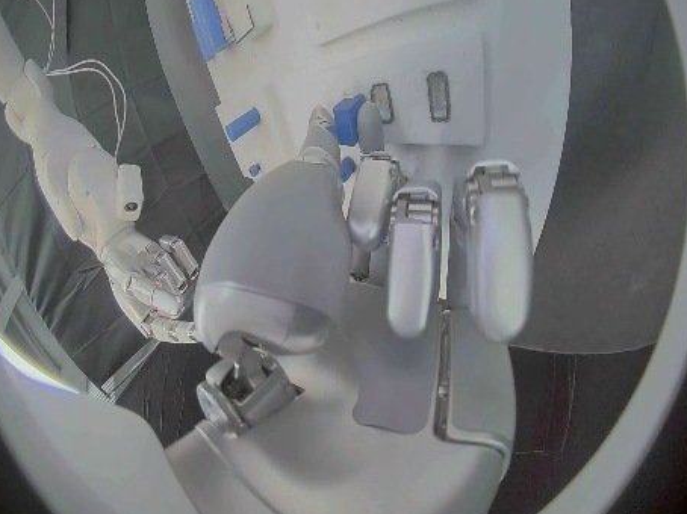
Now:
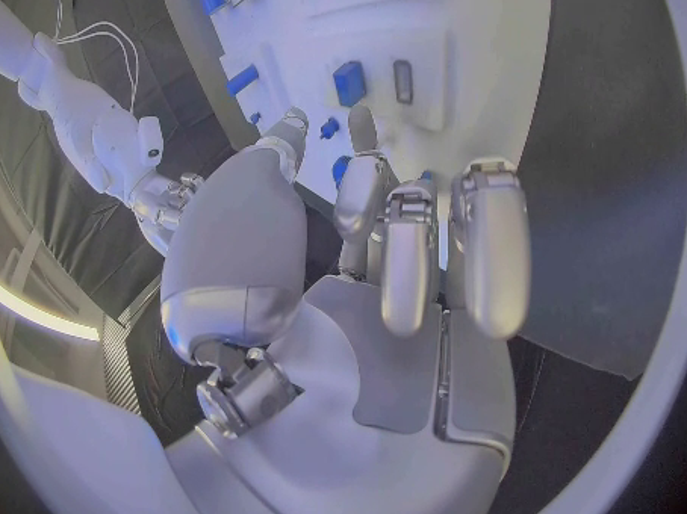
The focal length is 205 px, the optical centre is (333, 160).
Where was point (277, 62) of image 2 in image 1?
[282, 104]
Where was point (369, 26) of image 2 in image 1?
[396, 43]
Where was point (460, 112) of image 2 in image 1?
[498, 121]
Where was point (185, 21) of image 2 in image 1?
[179, 74]
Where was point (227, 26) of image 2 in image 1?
[225, 72]
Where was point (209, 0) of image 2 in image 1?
[208, 42]
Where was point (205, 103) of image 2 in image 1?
[196, 165]
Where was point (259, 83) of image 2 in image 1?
[261, 128]
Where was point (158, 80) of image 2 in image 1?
[148, 138]
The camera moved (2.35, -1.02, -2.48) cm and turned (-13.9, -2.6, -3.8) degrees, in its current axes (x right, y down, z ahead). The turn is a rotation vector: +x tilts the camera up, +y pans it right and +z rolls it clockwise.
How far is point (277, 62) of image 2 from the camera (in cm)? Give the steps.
Match in image 1: (282, 104)
Lens distortion: too large to triangulate
Depth: about 20.9 cm
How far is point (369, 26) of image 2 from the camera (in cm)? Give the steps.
Match in image 1: (396, 43)
Lens distortion: too large to triangulate
Depth: about 11.8 cm
